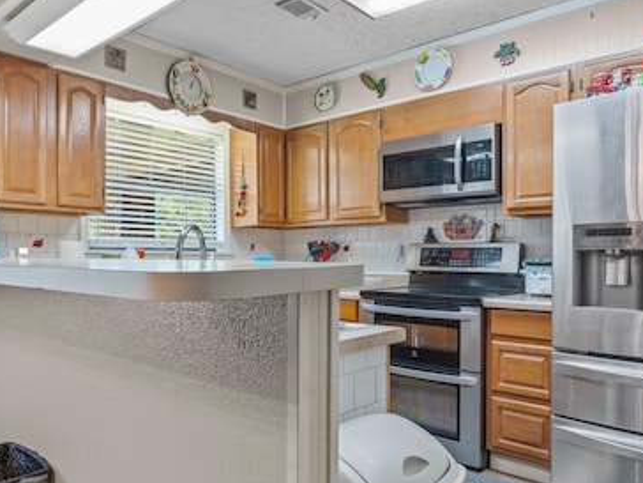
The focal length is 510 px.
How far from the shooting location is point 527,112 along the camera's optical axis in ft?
9.96

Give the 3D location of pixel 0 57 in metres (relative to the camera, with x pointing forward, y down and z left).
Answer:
(2.59, -0.95, 1.67)

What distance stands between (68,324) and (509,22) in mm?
2969

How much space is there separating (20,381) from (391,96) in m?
2.94

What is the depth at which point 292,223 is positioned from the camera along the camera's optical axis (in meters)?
4.24

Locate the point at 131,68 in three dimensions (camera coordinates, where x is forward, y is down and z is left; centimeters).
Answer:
(325, -111, 123)

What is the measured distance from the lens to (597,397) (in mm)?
2295

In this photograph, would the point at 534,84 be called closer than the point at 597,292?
No

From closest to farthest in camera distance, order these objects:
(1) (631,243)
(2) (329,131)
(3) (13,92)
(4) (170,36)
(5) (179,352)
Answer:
(5) (179,352), (1) (631,243), (3) (13,92), (4) (170,36), (2) (329,131)

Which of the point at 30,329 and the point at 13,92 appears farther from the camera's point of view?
the point at 13,92

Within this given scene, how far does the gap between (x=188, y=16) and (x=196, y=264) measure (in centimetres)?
252

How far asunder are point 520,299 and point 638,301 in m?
0.63

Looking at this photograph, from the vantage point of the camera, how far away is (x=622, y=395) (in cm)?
223

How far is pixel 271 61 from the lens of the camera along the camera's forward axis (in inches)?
147

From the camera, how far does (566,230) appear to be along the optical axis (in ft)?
7.93

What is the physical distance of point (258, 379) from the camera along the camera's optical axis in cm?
99

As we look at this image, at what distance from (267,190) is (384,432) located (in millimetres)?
3080

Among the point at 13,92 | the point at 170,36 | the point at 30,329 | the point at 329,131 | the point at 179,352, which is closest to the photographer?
the point at 179,352

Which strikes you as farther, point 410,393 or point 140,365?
point 410,393

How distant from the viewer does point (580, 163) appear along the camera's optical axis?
2.40 metres

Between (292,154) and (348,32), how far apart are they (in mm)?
1251

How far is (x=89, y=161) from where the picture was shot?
9.79ft

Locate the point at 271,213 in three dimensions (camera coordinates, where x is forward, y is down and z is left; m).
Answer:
(4.16, -0.23, 0.42)
